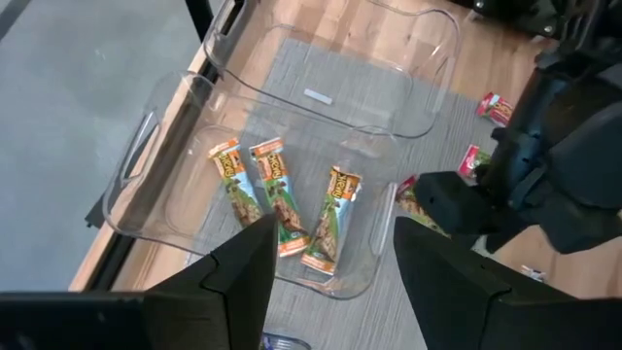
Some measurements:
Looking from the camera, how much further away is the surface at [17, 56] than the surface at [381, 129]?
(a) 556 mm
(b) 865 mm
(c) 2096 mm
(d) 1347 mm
b

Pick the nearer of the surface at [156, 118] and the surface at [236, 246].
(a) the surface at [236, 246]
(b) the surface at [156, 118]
a

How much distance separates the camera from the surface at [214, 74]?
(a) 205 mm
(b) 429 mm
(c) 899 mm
b

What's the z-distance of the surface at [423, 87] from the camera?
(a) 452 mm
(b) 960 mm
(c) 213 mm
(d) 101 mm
a

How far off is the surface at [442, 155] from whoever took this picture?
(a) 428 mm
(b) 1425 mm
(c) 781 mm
a

